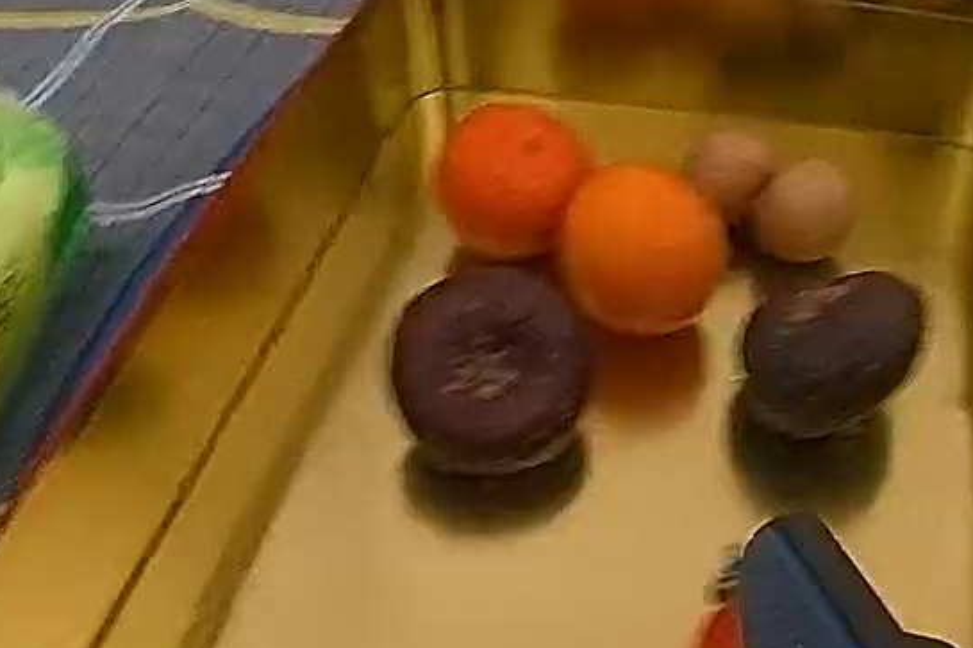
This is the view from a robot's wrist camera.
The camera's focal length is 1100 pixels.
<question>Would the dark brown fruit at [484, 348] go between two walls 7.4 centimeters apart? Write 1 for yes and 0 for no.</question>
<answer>1</answer>
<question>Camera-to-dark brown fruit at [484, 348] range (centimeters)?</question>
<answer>21.3</answer>
